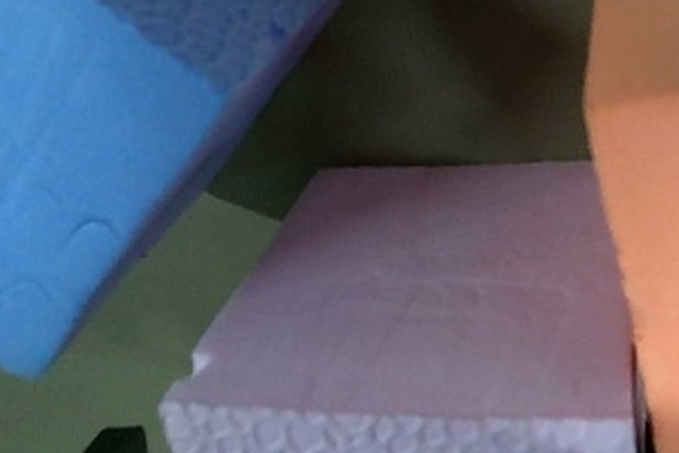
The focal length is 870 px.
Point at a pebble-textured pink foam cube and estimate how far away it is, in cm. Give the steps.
Pixel: (402, 418)
Edges: (164, 420), (633, 408)
Apparent span = sqrt((633 - 164)^2 + (420 - 408)^2) = 469 px
True span ≈ 6.0 cm
Depth = focal length * true span / apparent span = 870 * 6.0 / 469 = 11.1 cm
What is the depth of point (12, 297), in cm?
11.3
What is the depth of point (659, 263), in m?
0.091
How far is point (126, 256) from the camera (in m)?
0.115
